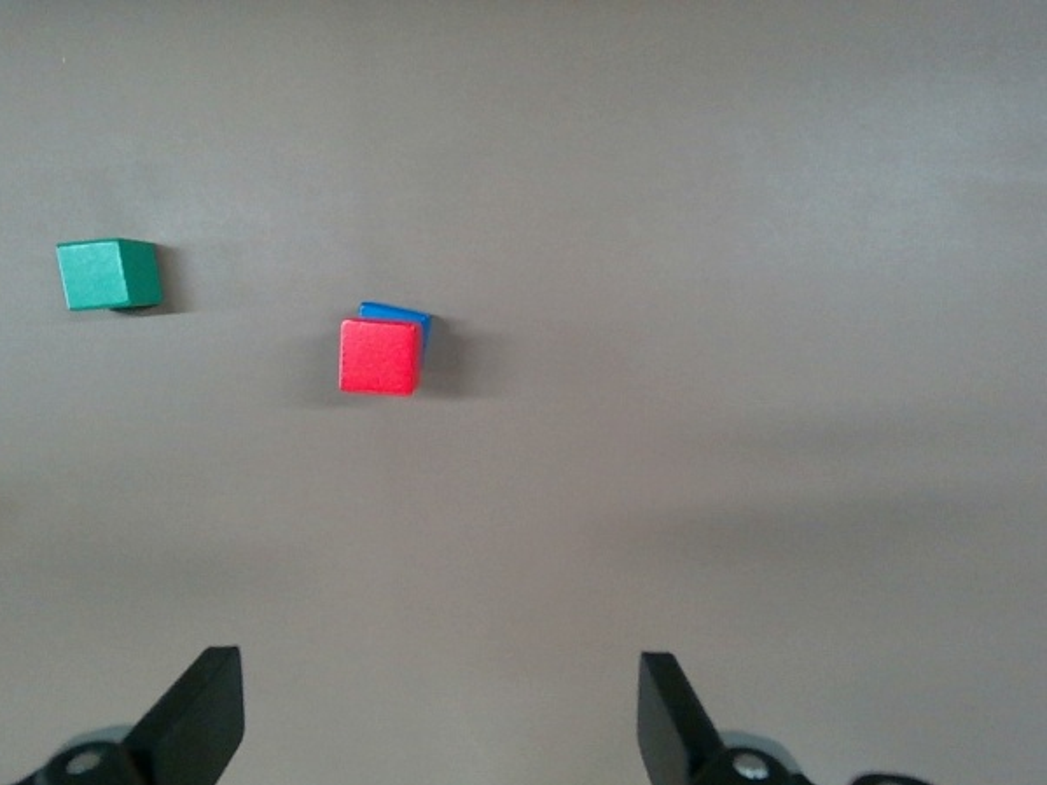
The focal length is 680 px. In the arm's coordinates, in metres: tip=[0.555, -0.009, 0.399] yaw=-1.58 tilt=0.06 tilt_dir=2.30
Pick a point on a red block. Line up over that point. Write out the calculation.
Red block: pixel (380, 350)
Where the gripper would land: (494, 420)
Error right in the picture ≈ -0.074 m
Error up in the picture ≈ 0.062 m
Picture right, in the arm's axes = (cos(yaw), sin(yaw)) = (cos(-1.58), sin(-1.58)) = (-0.009, -1.000)
Picture up, in the arm's axes = (-sin(yaw), cos(yaw)) = (1.000, -0.009)
Move = error right · picture right + error up · picture up = -0.074 · (-0.009, -1.000) + 0.062 · (1.000, -0.009) = (0.063, 0.073) m
New position = tip + move = (0.555, -0.009) + (0.063, 0.073) = (0.618, 0.064) m
Distance to move = √(0.063² + 0.073²) = 0.096 m
Already lined up (within 0.02 m)? 0.096 ≥ 0.02, so no
